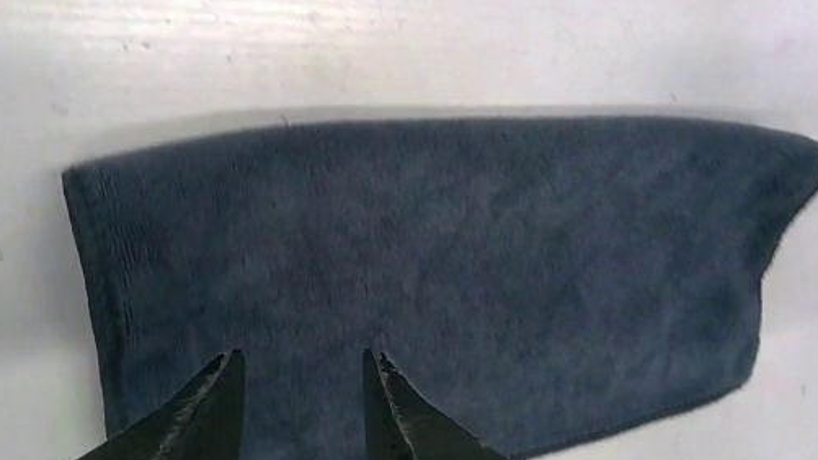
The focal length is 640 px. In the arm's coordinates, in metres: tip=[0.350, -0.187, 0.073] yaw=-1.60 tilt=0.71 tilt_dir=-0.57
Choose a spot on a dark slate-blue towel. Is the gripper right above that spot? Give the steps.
Dark slate-blue towel: pixel (555, 273)
Spot straight below the gripper: (242, 294)
Gap right in the picture: about 0.129 m
Gap up in the picture: about -0.009 m (measured in the arm's xy plane; from this camera angle, the point appears above the landing spot)
Picture right, in the arm's axes = (cos(yaw), sin(yaw)) = (cos(-1.60), sin(-1.60)) = (-0.029, -1.000)
Picture up, in the arm's axes = (-sin(yaw), cos(yaw)) = (1.000, -0.029)
Move = gap right * picture right + gap up * picture up = 0.129 * (-0.029, -1.000) + (-0.009) * (1.000, -0.029) = (-0.013, -0.129) m
Goal = tip + move = (0.350, -0.187) + (-0.013, -0.129) = (0.337, -0.316) m
Distance to move = sqrt((-0.013)^2 + (-0.129)^2) = 0.130 m
Lined up (within 0.02 m)? 0.130 >= 0.02, so no
